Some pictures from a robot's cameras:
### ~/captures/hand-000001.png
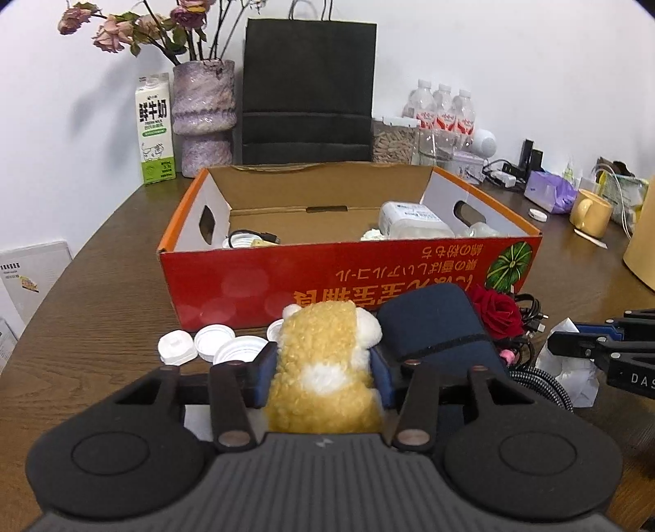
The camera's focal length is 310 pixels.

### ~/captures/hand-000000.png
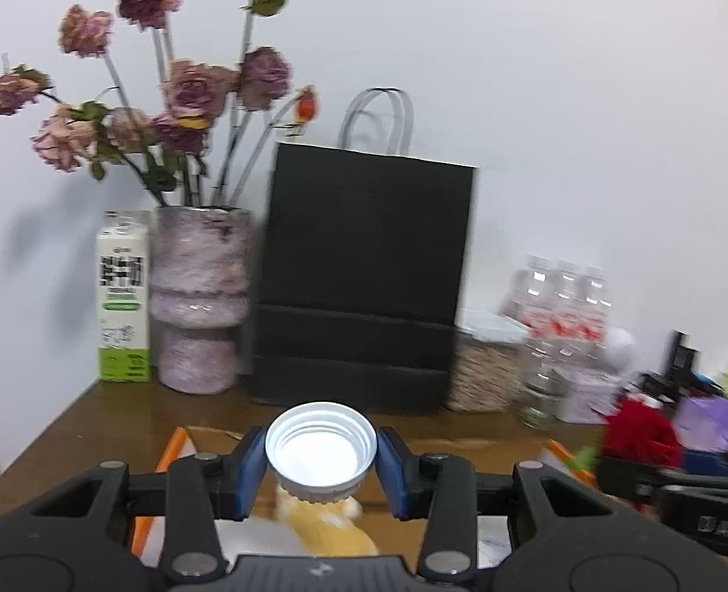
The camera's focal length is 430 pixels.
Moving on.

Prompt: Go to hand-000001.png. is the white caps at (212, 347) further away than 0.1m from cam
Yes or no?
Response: Yes

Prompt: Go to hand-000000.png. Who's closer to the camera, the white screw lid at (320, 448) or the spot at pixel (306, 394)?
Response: The white screw lid at (320, 448)

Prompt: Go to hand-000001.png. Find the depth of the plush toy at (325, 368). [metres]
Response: 0.12m

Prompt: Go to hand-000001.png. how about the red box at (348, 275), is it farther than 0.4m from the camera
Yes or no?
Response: No

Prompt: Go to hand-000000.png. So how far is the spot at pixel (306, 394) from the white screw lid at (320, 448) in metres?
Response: 0.41m

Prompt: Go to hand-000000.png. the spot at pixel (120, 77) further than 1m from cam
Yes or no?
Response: No

